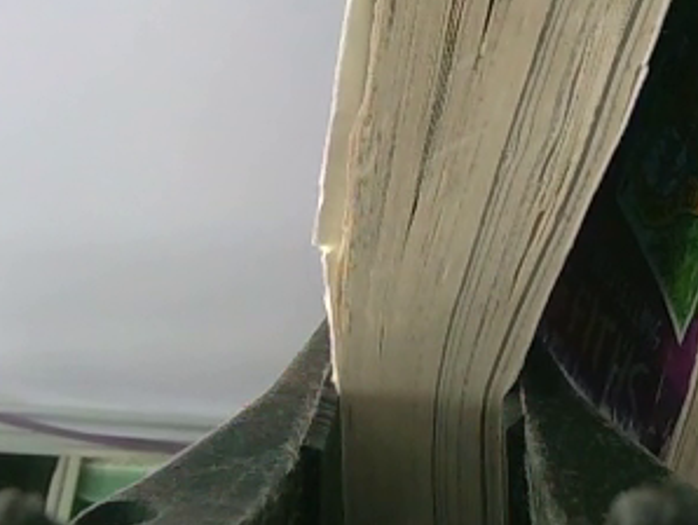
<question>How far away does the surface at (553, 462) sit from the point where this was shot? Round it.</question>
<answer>3in.</answer>
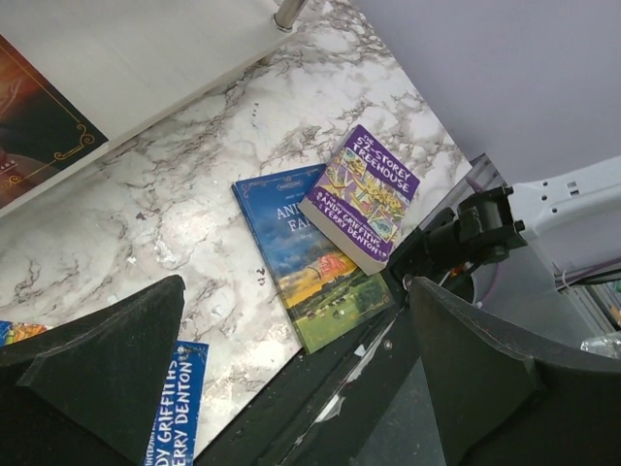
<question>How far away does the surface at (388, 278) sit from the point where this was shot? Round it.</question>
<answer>20in.</answer>
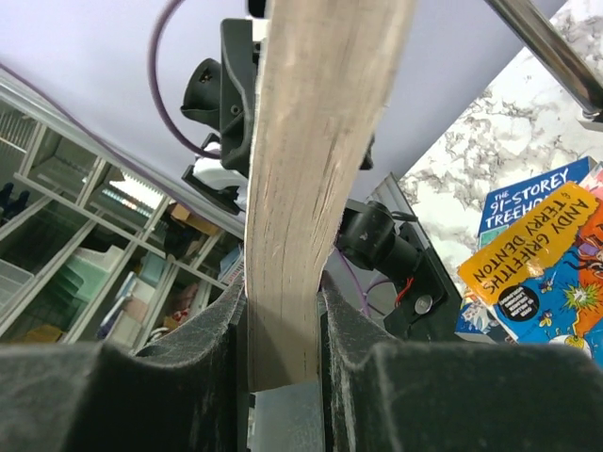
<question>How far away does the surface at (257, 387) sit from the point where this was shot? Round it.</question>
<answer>5in.</answer>
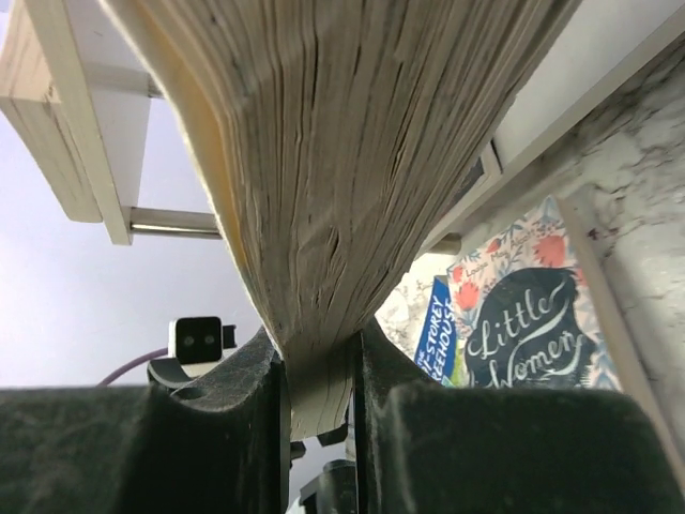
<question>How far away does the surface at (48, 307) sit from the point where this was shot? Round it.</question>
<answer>26in.</answer>
